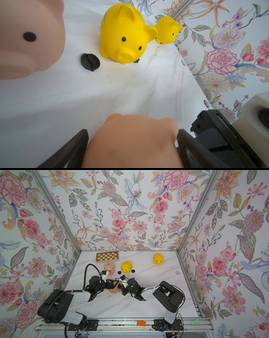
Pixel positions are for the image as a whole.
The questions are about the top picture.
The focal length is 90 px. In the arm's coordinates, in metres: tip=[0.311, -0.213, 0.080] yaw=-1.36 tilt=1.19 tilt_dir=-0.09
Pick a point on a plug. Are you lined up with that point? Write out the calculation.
Plug: pixel (90, 61)
Where the gripper would land if it went straight down: (133, 135)
Gap right in the image ≈ -0.055 m
Gap up in the image ≈ 0.120 m
Image right, in the arm's axes = (cos(yaw), sin(yaw)) = (cos(-1.36), sin(-1.36)) = (0.209, -0.978)
Image up, in the arm's axes = (-sin(yaw), cos(yaw)) = (0.978, 0.209)
Move = gap right × image right + gap up × image up = -0.055 × (0.209, -0.978) + 0.120 × (0.978, 0.209) = (0.106, 0.079) m
New position = tip + move = (0.311, -0.213) + (0.106, 0.079) = (0.417, -0.134) m
Distance to move = √(0.106² + 0.079²) = 0.132 m
Lined up (within 0.02 m)? 0.132 ≥ 0.02, so no
